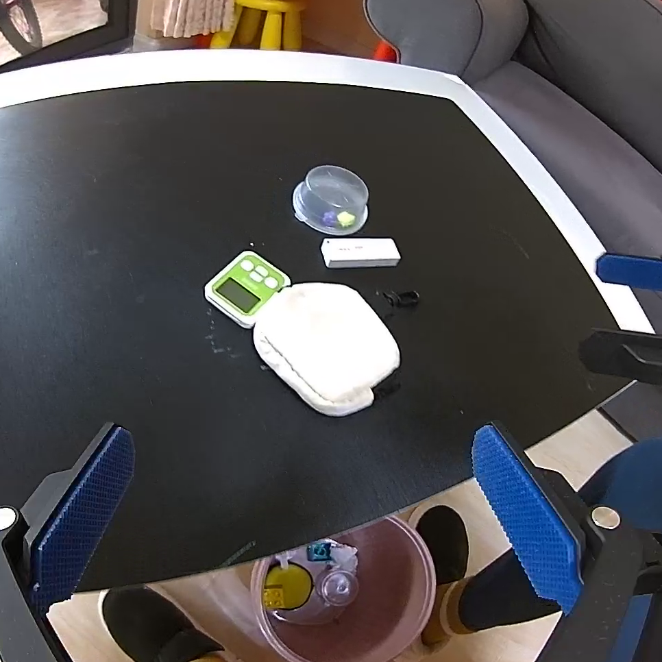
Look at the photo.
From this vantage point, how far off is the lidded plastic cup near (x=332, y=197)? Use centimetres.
About 30.3 centimetres.
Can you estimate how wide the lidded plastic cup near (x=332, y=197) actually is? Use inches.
About 2.4 inches.
